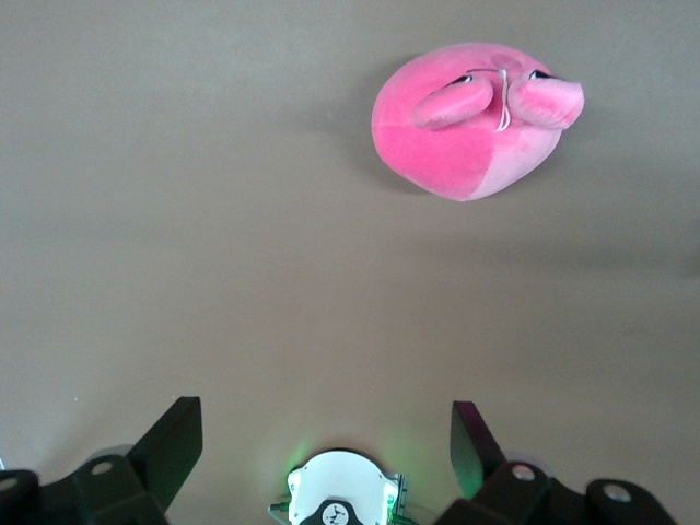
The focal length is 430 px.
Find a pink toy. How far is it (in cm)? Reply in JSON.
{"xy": [459, 143], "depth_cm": 35.3}
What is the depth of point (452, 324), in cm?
56.7
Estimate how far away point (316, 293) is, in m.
0.574
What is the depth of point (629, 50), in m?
0.430
